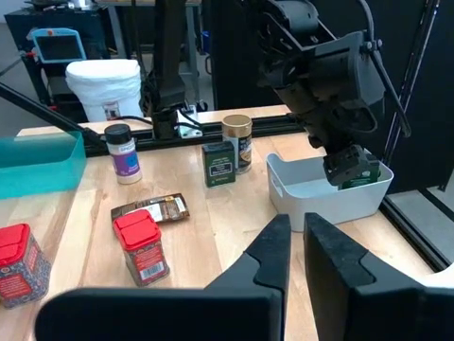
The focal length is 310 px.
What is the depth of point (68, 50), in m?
2.244
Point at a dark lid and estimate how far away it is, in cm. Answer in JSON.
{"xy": [117, 132], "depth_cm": 54.5}
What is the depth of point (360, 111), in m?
0.381
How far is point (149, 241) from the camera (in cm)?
38.0
